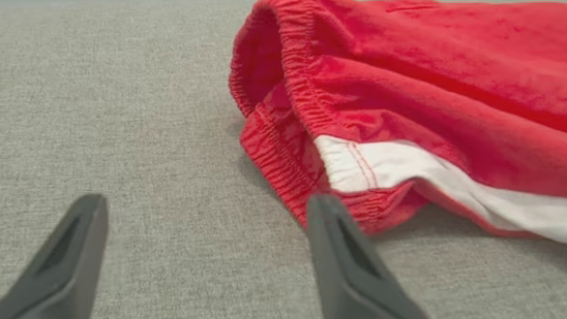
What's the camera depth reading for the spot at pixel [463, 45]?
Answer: Roughly 0.246 m.
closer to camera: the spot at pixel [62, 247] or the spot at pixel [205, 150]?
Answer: The spot at pixel [62, 247].
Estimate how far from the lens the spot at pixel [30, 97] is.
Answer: The spot at pixel [30, 97] sits about 0.268 m away.
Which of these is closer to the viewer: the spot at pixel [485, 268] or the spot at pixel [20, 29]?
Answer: Pretty sure it's the spot at pixel [485, 268].
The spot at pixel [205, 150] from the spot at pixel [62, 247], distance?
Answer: Somewhere around 0.167 m.
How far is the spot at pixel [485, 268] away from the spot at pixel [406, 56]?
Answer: About 0.094 m, straight-line.
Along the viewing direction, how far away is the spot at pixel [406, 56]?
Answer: Maybe 0.231 m.
